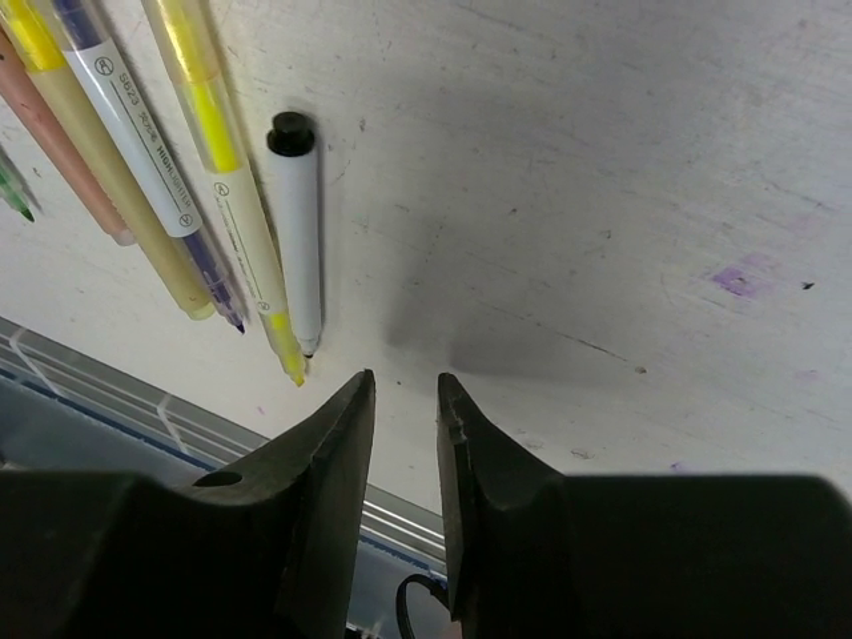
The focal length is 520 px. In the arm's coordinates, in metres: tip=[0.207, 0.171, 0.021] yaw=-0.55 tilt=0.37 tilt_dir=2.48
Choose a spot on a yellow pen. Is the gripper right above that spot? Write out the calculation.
Yellow pen: pixel (181, 33)
Where the gripper would land: (419, 355)
Error right in the image: about -0.042 m
Error up in the image: about 0.087 m
Image right, in the arm's axes = (cos(yaw), sin(yaw)) = (cos(-0.55), sin(-0.55)) = (0.853, -0.523)
Image up, in the arm's axes = (-sin(yaw), cos(yaw)) = (0.523, 0.853)
Move = error right * image right + error up * image up = -0.042 * (0.853, -0.523) + 0.087 * (0.523, 0.853) = (0.010, 0.096) m
Goal = tip + move = (0.207, 0.171) + (0.010, 0.096) = (0.217, 0.267) m
Distance to move = sqrt(0.010^2 + 0.096^2) = 0.097 m
Lined up (within 0.02 m)? 0.097 >= 0.02, so no
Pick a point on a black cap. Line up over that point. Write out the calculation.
Black cap: pixel (290, 139)
Where the gripper would land: (419, 355)
Error right in the image: about -0.024 m
Error up in the image: about 0.068 m
Image right, in the arm's axes = (cos(yaw), sin(yaw)) = (cos(-0.55), sin(-0.55)) = (0.853, -0.523)
Image up, in the arm's axes = (-sin(yaw), cos(yaw)) = (0.523, 0.853)
Move = error right * image right + error up * image up = -0.024 * (0.853, -0.523) + 0.068 * (0.523, 0.853) = (0.015, 0.071) m
Goal = tip + move = (0.207, 0.171) + (0.015, 0.071) = (0.222, 0.242) m
Distance to move = sqrt(0.015^2 + 0.071^2) = 0.073 m
Lined up already (within 0.02 m)? 0.073 >= 0.02, so no
